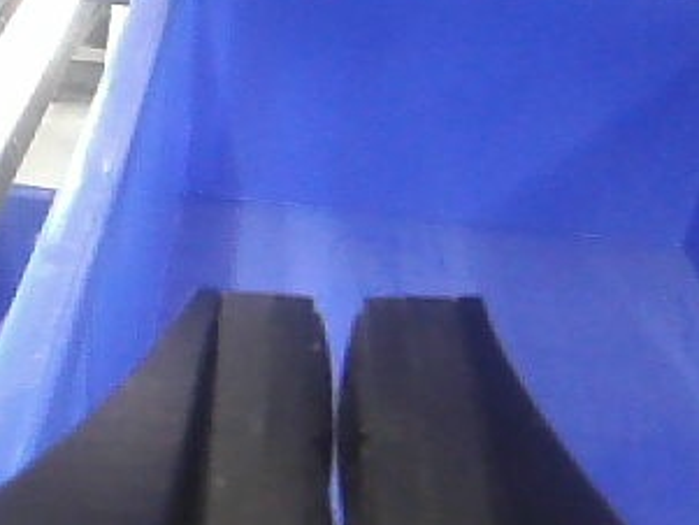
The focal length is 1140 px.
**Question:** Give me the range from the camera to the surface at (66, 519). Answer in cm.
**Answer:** In camera coordinates, the surface at (66, 519) has a depth of 8.0 cm.

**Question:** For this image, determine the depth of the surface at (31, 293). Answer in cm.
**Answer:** The camera is separated from the surface at (31, 293) by 31.3 cm.

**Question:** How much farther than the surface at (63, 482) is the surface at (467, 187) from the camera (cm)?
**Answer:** From the viewpoint, the surface at (467, 187) is farther than the surface at (63, 482) by approximately 57.6 cm.

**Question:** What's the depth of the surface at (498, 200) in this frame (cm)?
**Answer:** By my estimate, the surface at (498, 200) is 66.9 cm from the camera.

